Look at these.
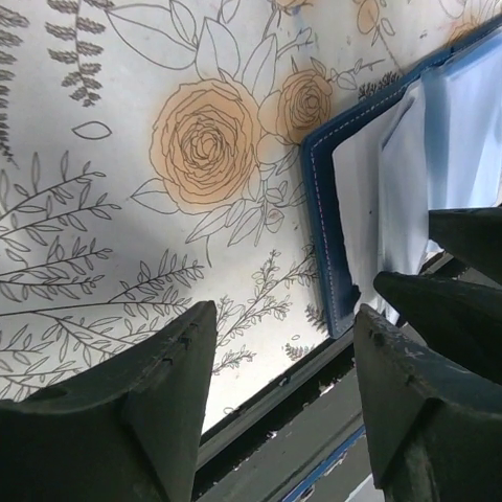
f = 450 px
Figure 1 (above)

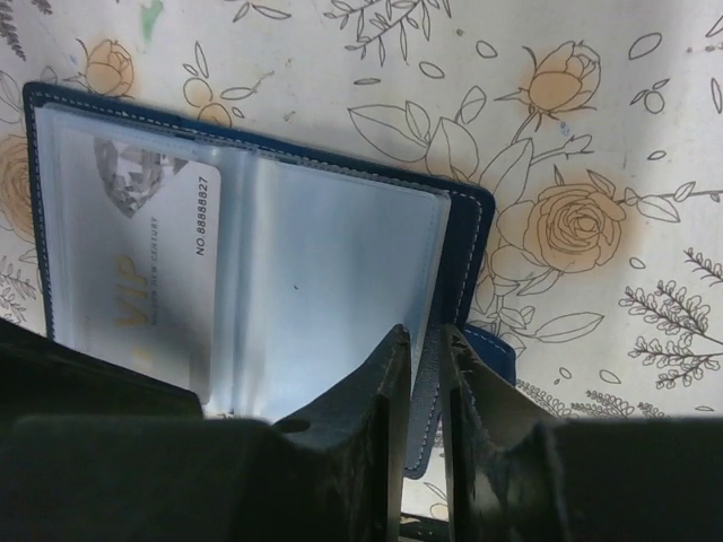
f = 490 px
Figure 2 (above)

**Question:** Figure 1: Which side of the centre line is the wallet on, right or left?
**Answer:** right

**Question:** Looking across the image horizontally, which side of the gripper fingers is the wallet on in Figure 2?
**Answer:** left

